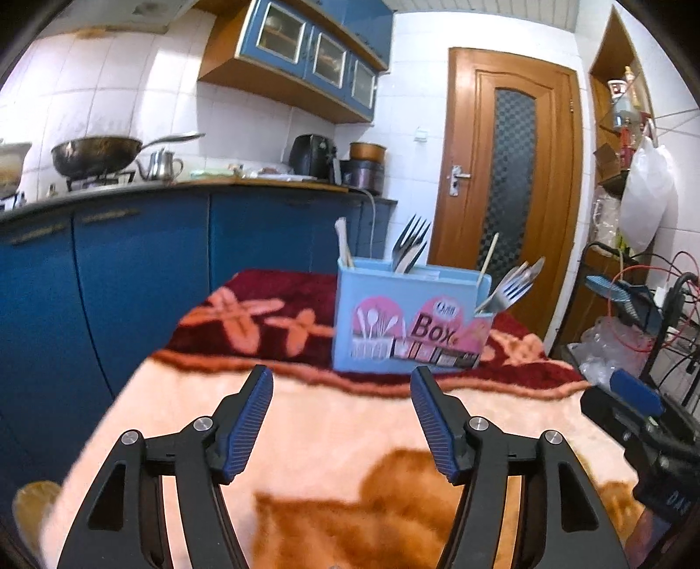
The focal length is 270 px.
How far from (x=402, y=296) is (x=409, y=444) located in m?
0.138

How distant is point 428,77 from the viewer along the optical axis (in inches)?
48.34

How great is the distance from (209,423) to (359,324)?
0.205 metres

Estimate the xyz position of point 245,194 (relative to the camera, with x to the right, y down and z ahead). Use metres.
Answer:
(-0.292, -0.310, 0.720)

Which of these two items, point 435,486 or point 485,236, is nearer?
point 435,486

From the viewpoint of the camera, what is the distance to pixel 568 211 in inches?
41.75

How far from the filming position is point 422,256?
5.343 feet

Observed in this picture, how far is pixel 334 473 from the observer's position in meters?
0.163

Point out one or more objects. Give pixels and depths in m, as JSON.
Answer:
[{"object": "light-blue rectangular plastic utensil holder", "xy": [407, 320], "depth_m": 0.268}]

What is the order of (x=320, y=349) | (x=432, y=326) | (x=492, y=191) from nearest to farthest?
(x=432, y=326) → (x=320, y=349) → (x=492, y=191)

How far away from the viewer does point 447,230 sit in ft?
4.638

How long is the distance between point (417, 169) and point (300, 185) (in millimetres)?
959

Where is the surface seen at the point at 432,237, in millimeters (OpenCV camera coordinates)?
(520, -372, 1521)

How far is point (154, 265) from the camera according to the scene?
54.3cm

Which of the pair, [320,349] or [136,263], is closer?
[320,349]

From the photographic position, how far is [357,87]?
4.090ft

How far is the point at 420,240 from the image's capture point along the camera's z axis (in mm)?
292

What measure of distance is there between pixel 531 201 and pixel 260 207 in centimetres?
137.3
